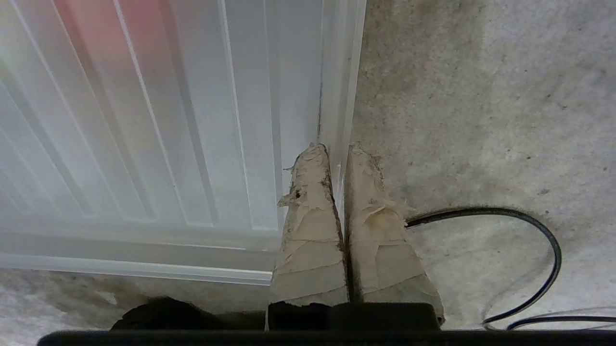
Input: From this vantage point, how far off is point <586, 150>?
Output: 8.5 inches
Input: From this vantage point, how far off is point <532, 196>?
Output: 10.0 inches
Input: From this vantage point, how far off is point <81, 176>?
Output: 10.0 inches
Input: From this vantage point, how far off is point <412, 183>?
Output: 9.7 inches
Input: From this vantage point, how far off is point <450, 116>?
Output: 7.9 inches
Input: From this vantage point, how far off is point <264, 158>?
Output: 8.9 inches
